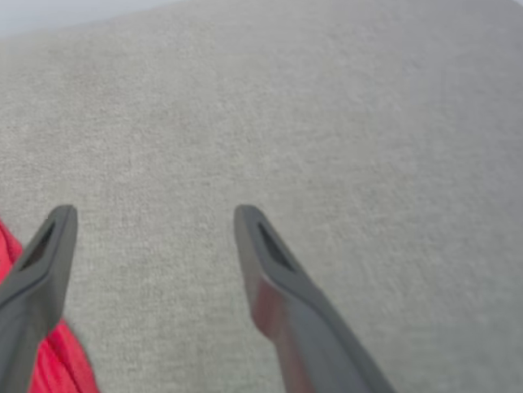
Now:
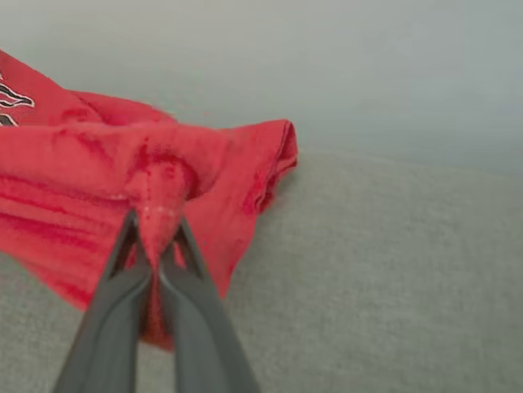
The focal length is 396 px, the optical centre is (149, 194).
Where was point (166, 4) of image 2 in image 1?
out of view
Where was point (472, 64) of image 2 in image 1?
out of view
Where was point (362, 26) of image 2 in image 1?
out of view
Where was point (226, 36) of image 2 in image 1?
out of view
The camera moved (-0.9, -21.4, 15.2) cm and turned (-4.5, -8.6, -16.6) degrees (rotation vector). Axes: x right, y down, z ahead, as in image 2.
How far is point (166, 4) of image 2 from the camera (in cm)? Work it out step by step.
In image 1: out of view, so can't triangulate
Depth by eye ≈ 37.0 cm
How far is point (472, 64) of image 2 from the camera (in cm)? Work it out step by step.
In image 1: out of view, so can't triangulate
Depth by eye ≈ 32.1 cm
